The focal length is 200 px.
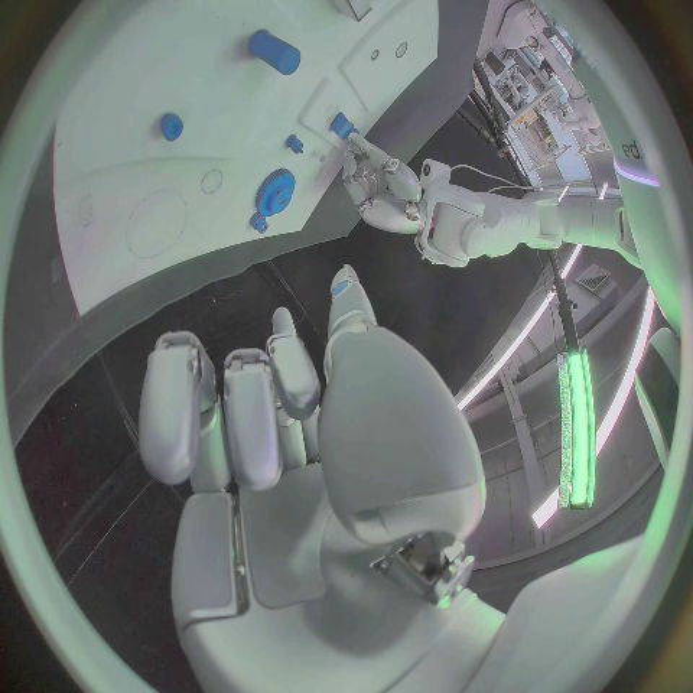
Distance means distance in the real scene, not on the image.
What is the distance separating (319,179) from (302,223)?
10.0 cm

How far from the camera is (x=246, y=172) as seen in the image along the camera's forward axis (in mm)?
169

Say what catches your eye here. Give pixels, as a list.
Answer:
- board [130, 173]

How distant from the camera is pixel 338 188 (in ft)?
1.243

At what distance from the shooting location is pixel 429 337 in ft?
3.497

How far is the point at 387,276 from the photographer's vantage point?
0.963m

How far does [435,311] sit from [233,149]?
3.617ft

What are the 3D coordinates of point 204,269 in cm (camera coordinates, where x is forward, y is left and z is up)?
(23.0, 19.3, 8.8)

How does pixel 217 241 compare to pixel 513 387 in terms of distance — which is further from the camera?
pixel 513 387

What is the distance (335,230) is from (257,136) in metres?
0.488

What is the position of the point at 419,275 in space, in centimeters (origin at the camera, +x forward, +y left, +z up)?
(96.7, -42.5, 30.5)

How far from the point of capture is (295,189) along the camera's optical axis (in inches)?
10.60

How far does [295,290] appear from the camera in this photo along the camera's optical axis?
0.929 m

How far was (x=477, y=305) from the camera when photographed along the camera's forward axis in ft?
3.345

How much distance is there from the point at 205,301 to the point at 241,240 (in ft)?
1.686

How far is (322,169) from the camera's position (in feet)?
0.911

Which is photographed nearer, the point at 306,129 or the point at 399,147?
the point at 306,129

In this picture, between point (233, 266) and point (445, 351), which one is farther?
point (445, 351)
